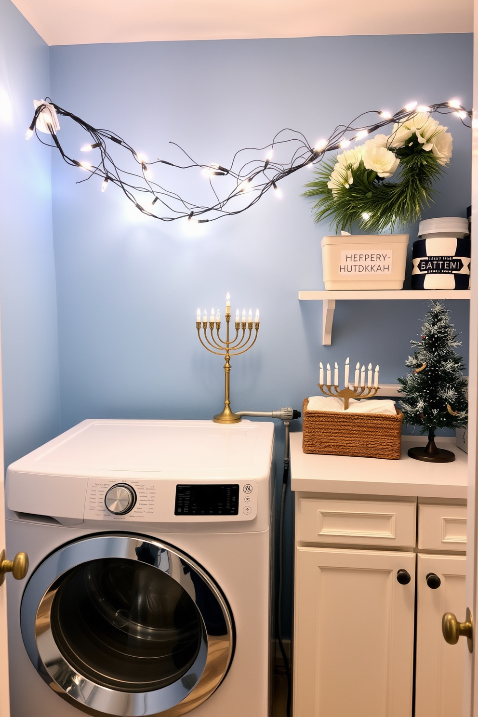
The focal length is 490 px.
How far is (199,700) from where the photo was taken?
129 cm

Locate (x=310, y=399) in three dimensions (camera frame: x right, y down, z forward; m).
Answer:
(0.25, 0.15, 1.76)

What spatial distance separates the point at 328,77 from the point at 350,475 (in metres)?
1.44

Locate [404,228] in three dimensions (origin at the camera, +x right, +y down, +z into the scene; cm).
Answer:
(62, -48, 183)

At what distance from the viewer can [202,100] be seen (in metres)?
1.87

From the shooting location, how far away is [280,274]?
190 centimetres

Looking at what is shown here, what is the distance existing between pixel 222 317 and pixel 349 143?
80 centimetres

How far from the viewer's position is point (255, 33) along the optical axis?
1.81m

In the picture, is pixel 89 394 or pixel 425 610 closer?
pixel 425 610

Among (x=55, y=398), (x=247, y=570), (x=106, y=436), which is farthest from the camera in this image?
(x=55, y=398)

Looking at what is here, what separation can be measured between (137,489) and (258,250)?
1033 mm

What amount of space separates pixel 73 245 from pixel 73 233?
0.05 metres

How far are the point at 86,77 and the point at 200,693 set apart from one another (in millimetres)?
2099

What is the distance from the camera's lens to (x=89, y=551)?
4.19 feet

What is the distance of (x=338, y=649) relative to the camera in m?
1.41

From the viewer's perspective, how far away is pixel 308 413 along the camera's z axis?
1614mm

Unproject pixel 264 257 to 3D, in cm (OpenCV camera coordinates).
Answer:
(10, -39, 190)

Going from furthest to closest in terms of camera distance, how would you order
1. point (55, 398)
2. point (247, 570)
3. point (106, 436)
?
point (55, 398), point (106, 436), point (247, 570)

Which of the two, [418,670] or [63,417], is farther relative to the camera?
[63,417]

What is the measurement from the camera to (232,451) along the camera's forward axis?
4.85 feet

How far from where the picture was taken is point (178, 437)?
165 cm

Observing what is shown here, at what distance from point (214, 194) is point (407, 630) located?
1586mm
